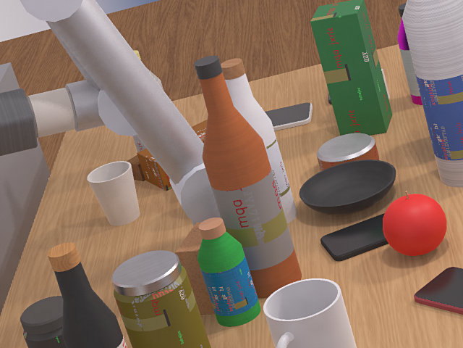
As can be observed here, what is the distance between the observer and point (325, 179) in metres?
1.918

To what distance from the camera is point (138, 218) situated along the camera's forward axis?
2.024 m

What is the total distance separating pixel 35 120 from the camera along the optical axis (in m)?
1.701

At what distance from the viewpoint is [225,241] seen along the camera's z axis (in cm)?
163.1

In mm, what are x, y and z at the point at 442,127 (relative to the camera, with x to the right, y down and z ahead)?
(273, -59, 1800)

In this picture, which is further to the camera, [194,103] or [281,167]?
[194,103]

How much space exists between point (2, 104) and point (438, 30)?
54.7 cm

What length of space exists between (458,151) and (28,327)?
24.13 inches

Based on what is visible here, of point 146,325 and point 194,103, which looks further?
point 194,103

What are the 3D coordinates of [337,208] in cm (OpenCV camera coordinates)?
(13.8, 4.5, 181.1)

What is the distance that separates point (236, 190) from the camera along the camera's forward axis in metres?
1.644

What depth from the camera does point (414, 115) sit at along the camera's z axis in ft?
6.851

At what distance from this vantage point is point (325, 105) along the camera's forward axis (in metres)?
2.224

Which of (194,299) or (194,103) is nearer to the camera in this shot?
(194,299)

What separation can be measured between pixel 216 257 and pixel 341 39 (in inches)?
20.13

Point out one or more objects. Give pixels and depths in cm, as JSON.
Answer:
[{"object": "bottle", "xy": [245, 185], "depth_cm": 164.2}, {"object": "bowl", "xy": [349, 187], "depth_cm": 191.0}]

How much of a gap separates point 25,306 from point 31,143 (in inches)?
10.43

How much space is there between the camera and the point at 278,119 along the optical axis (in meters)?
2.203
